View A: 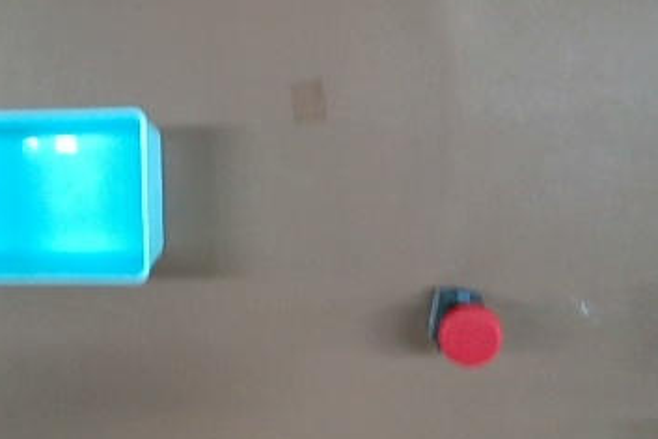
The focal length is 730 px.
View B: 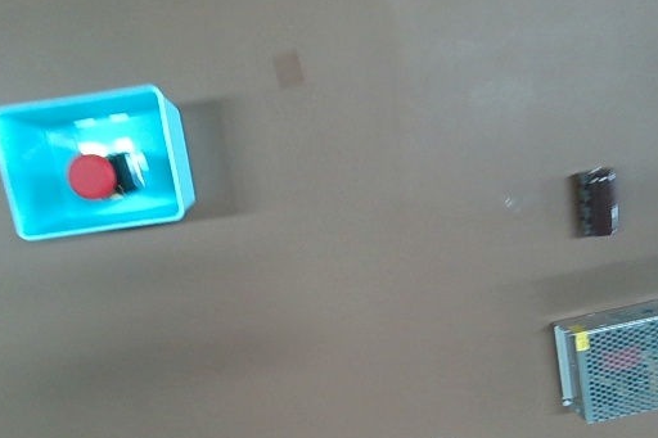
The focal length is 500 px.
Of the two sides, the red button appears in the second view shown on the left.
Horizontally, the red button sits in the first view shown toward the right.
